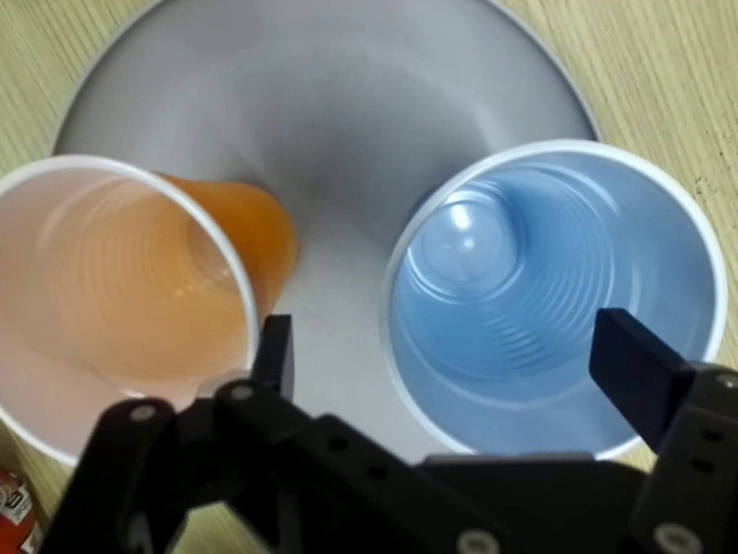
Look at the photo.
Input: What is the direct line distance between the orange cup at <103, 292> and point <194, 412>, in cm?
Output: Somewhere around 11.9cm.
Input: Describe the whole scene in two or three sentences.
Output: Seen from above, two empty-looking cups with white rims, one orange on the left and one blue on the right, stand over a round grey plate on a light wood-grain surface. Black gripper parts fitted with screws reach in from the bottom of the view. Part of a red item with black and white markings shows in the lower left corner.
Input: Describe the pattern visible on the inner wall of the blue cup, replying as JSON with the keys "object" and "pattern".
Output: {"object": "blue cup", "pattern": "curved concentric ridges"}
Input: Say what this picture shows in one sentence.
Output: An orange cup and a blue cup sit over a round grey plate on a wood-grain surface, with a black gripper in the foreground.
